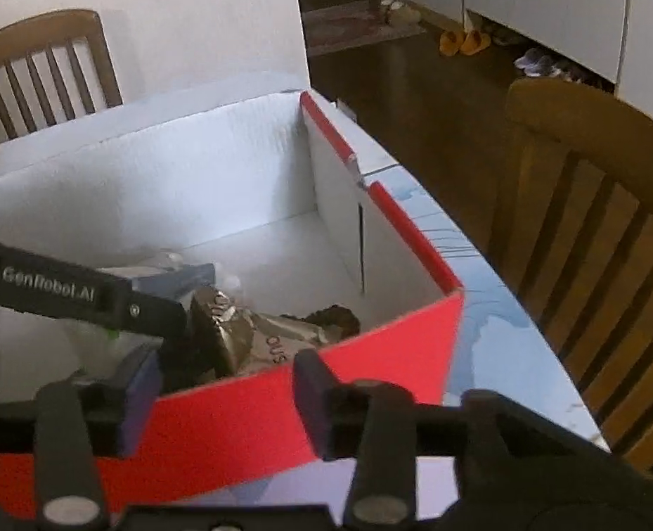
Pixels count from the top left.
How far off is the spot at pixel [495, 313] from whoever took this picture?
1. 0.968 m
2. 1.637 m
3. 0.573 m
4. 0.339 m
4. 0.339 m
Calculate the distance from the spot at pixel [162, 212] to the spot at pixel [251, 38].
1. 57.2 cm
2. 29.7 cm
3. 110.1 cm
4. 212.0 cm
3. 110.1 cm
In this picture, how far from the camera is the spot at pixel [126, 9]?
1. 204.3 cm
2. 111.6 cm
2. 111.6 cm
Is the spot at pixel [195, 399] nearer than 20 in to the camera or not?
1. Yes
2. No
1. Yes
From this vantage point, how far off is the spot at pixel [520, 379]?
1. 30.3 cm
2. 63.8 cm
1. 30.3 cm
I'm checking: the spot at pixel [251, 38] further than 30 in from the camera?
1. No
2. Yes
2. Yes
